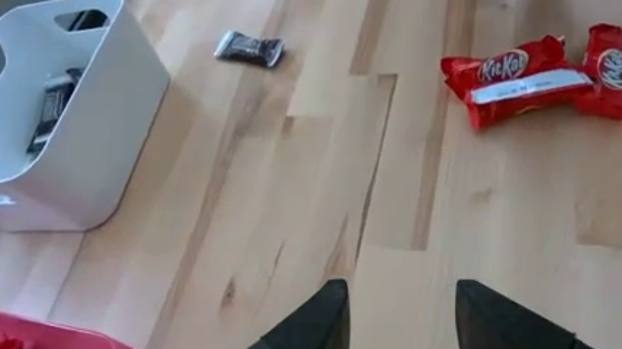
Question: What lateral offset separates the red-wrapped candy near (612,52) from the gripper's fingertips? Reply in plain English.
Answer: The side offset from the fingertips to the red-wrapped candy near (612,52) works out to 0.162 meters to the right.

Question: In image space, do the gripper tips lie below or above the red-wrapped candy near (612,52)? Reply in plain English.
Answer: The gripper tips appear below the red-wrapped candy near (612,52) in the photo.

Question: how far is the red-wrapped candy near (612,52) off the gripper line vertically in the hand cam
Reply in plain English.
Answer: In the gripper's frame, the red-wrapped candy near (612,52)'s up/down displacement from the approach line is 0.052 meters up.

